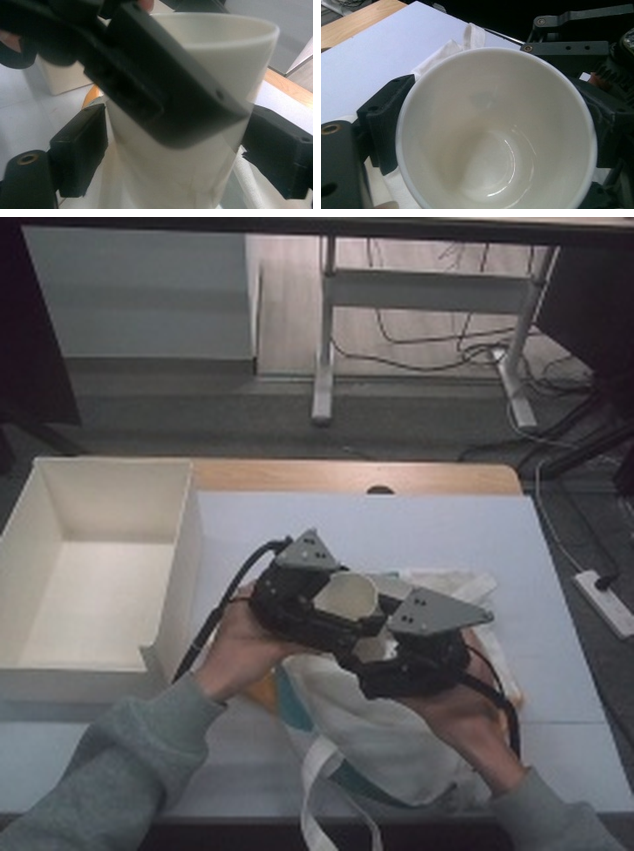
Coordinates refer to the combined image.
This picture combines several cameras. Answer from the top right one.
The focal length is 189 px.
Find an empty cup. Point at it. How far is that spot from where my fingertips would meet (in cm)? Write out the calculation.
Where the fingertips would meet: pixel (482, 96), depth ≈ 10.8 cm
Empty cup: pixel (494, 144), depth ≈ 12.1 cm
Ahead = object depth − fingertip depth = 12.1 − 10.8 = 1.3 cm
Right of the fingertips ≈ 0.8 cm
Down from the fingertips ≈ 3.0 cm
Distance = √(ahead² + right² + down²) = √(1.3² + 0.8² + 3.0²) = 3.4 cm
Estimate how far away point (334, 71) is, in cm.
31.1
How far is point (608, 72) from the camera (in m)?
0.110
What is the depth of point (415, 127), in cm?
8.7
